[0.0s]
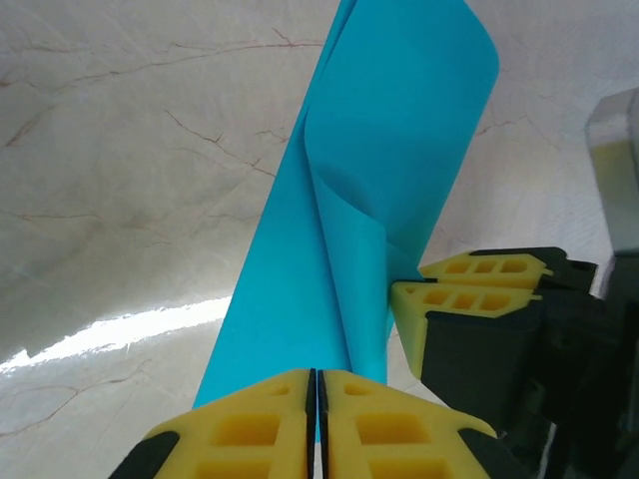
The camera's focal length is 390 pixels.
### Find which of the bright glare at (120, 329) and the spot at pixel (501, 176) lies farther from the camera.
Probably the spot at pixel (501, 176).

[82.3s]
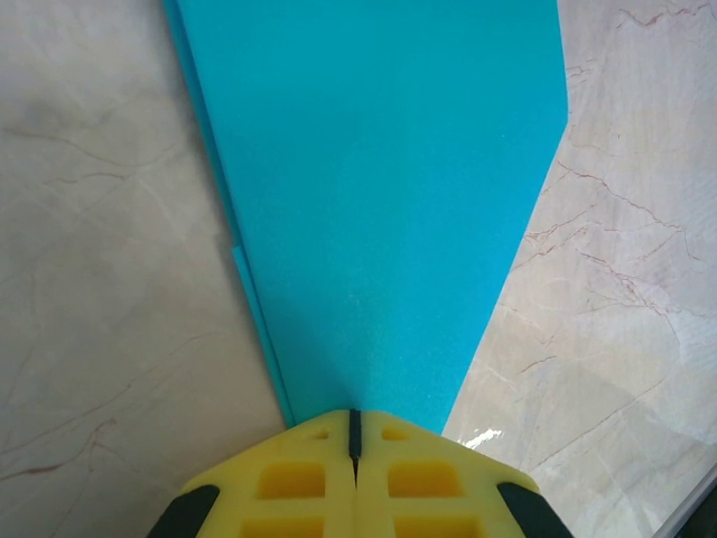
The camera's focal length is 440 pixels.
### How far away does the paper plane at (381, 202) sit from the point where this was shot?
Its depth is about 8.7 centimeters.

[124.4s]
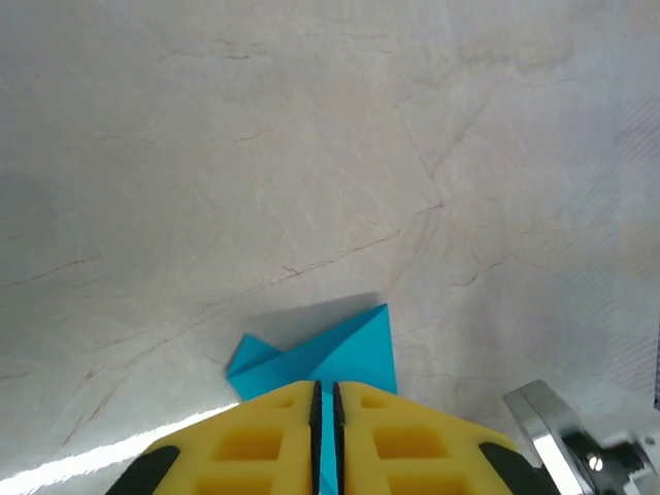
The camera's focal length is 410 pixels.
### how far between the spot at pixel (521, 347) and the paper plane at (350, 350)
My estimate is 17.6 centimeters.

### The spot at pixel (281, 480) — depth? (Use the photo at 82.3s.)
About 7.1 centimeters from the camera.

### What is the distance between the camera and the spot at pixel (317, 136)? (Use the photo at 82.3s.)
It's roughly 7.6 centimeters from the lens.

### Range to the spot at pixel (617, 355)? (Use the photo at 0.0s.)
Around 11.7 centimeters.

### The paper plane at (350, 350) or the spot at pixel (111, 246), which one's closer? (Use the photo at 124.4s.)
The closer one is the spot at pixel (111, 246).

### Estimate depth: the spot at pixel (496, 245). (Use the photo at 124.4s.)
Looks like 25.2 centimeters.

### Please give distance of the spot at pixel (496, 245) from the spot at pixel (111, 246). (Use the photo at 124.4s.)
It comes to 21.6 centimeters.

